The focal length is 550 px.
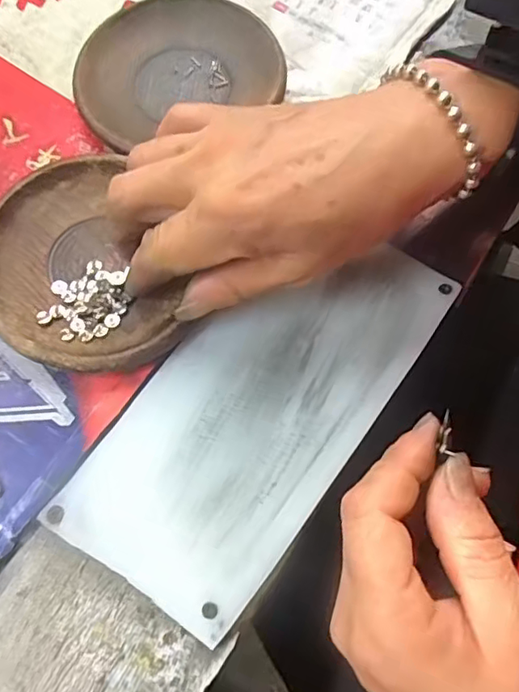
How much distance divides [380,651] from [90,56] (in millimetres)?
315

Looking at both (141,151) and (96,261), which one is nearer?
(141,151)

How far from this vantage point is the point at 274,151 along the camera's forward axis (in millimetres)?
201

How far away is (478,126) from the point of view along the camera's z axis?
0.203 m

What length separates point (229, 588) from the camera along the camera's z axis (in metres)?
0.226

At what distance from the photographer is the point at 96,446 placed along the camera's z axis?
0.244 m

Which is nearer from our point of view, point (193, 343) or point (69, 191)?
point (193, 343)

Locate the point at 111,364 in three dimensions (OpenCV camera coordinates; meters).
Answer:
(-0.066, 0.009, 0.246)

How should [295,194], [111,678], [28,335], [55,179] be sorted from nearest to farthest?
[295,194], [111,678], [28,335], [55,179]

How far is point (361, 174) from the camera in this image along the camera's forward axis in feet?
0.650

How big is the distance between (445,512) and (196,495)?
104 mm

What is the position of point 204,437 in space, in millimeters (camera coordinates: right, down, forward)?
(-24, 40, 242)

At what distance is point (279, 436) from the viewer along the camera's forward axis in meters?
0.244

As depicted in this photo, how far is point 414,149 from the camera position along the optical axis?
0.655 ft

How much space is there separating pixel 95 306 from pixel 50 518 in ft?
0.318

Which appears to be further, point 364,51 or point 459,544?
point 364,51

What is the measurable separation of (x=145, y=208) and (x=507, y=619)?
0.192 m

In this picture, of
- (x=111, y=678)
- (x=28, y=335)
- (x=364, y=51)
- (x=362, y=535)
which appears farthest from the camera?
(x=364, y=51)

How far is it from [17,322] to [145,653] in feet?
0.507

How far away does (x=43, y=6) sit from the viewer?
34.1cm

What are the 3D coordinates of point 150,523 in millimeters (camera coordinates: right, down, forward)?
(-46, 75, 233)

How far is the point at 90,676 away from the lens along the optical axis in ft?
0.726

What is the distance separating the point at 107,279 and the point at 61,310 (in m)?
0.026
